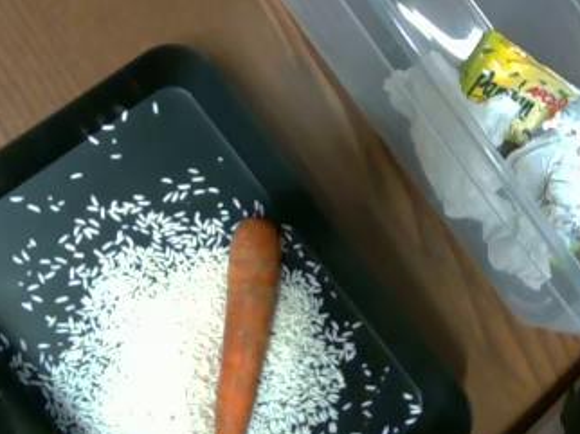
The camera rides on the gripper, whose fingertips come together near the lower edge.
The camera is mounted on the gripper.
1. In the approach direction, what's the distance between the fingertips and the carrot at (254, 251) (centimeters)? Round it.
Something like 20 centimeters.
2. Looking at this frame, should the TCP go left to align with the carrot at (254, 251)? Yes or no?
Yes.
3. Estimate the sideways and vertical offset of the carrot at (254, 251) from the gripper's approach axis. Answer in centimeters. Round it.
The gripper should go 2 centimeters left and 8 centimeters down.
